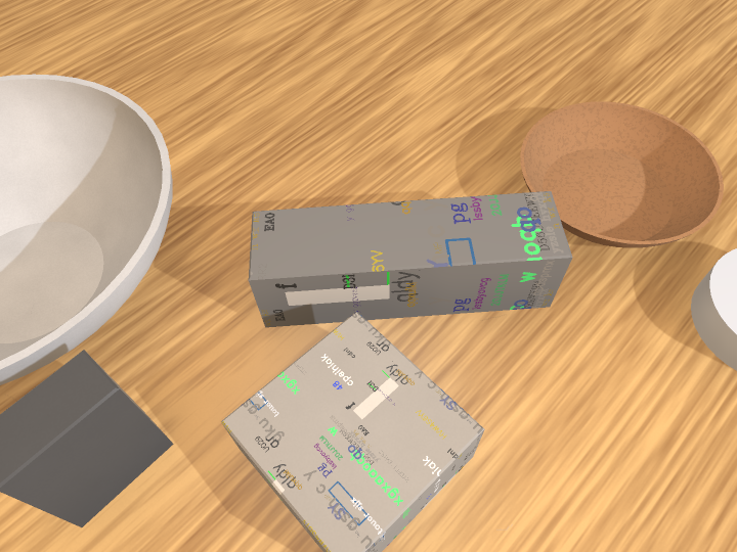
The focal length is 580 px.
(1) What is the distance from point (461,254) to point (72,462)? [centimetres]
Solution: 16.2 centimeters
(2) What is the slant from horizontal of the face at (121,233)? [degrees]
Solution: 38°
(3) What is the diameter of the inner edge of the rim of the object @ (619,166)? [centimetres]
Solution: 9.5 centimeters
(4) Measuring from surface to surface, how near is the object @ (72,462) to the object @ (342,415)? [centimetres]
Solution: 2.8 centimeters
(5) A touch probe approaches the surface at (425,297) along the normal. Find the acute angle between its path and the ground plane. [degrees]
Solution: 0°
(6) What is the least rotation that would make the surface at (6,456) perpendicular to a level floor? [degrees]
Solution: 90°
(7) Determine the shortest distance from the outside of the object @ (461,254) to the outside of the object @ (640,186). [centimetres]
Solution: 0.5 centimeters
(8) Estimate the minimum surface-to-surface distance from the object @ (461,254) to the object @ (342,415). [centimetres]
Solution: 1.4 centimeters
